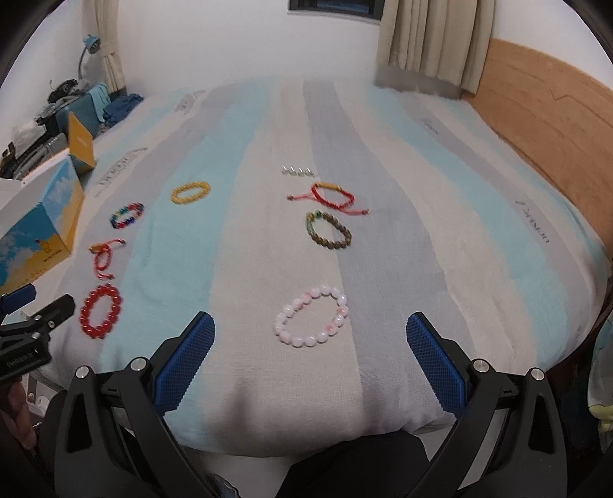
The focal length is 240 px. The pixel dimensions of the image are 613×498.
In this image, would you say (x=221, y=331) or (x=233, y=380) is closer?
(x=233, y=380)

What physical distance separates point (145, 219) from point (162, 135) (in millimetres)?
462

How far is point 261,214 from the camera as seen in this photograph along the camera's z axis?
32.4 centimetres

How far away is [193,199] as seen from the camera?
0.339m

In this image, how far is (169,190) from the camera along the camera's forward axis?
0.360 m

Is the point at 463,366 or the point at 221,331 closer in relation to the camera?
the point at 463,366

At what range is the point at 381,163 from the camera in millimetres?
463

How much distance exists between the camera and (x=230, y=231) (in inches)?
11.78

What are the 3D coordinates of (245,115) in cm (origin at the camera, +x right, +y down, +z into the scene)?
(-22.5, -44.3, 66.8)

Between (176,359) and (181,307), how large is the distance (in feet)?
0.606

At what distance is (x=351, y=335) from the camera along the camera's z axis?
0.721 feet

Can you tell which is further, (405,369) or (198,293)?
(198,293)

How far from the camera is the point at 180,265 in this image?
0.849 feet

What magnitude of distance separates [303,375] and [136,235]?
30.3cm

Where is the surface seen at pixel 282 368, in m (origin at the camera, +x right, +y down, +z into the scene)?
(-0.028, 0.108, 0.194)

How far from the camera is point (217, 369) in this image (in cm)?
18.6

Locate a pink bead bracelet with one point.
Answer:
(312, 316)

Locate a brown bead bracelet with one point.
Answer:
(328, 231)

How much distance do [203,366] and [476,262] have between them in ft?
1.225

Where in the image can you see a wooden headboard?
(548, 115)
